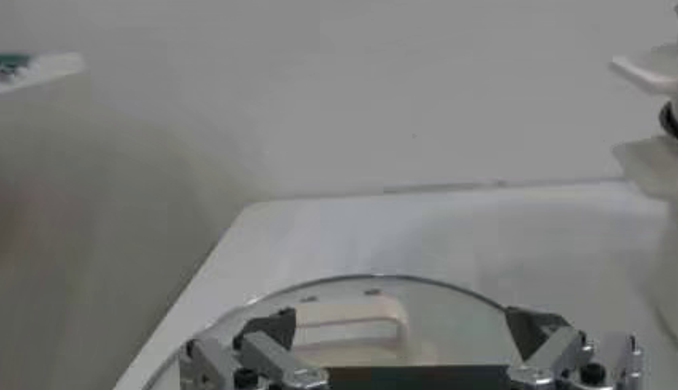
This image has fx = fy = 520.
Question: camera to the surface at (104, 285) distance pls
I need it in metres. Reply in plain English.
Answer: The distance from the camera to the surface at (104, 285) is 0.779 metres.

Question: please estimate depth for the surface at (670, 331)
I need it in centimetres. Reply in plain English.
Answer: In camera coordinates, the surface at (670, 331) has a depth of 35.6 centimetres.

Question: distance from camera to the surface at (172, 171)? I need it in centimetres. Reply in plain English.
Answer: The surface at (172, 171) sits 69.2 centimetres from the camera.

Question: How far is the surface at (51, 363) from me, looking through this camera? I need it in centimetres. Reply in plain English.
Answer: The camera is separated from the surface at (51, 363) by 85.3 centimetres.

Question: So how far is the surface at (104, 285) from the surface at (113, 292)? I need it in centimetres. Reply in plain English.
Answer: The vector from the surface at (104, 285) to the surface at (113, 292) has a length of 1.6 centimetres.

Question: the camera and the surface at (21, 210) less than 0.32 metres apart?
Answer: nope

